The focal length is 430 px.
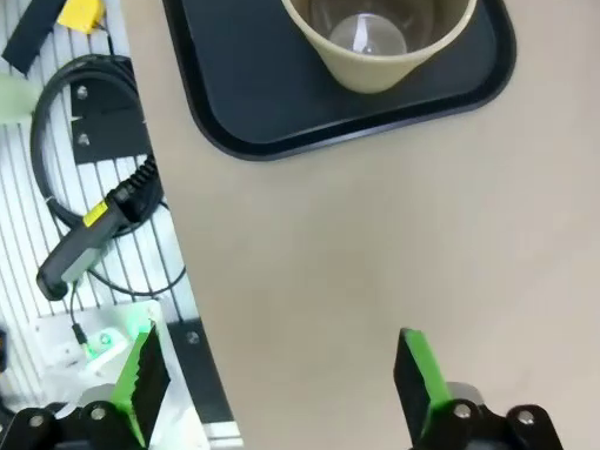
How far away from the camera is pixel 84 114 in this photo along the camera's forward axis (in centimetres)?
48.1

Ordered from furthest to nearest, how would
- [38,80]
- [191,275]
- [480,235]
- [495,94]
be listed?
[38,80] → [191,275] → [480,235] → [495,94]

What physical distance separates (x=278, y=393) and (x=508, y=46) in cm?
35.0

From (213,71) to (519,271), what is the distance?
11.76 inches

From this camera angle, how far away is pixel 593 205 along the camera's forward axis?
0.305 m

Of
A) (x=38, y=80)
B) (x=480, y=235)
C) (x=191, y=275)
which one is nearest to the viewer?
(x=480, y=235)

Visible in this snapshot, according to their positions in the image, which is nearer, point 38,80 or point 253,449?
point 253,449

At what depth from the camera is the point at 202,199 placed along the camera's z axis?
34.6 centimetres

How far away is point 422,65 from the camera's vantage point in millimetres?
301

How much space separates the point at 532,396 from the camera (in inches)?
13.29

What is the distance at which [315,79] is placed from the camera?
31.3cm

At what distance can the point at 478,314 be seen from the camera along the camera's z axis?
1.093 ft

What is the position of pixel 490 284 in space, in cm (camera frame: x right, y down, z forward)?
(15.8, 4.9, 32.8)

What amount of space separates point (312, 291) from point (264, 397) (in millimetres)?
112

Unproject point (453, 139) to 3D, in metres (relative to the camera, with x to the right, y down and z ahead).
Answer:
(0.120, -0.066, 0.314)

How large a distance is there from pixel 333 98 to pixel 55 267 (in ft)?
1.334

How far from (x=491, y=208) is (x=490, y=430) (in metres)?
0.260

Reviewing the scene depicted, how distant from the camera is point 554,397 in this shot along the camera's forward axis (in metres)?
0.335

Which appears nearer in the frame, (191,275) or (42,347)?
(191,275)

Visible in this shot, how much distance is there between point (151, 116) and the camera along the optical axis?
0.338m

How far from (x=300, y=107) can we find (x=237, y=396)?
0.260 meters

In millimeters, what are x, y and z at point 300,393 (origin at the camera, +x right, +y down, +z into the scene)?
(2, 150, 362)

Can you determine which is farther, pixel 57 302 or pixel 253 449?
pixel 57 302
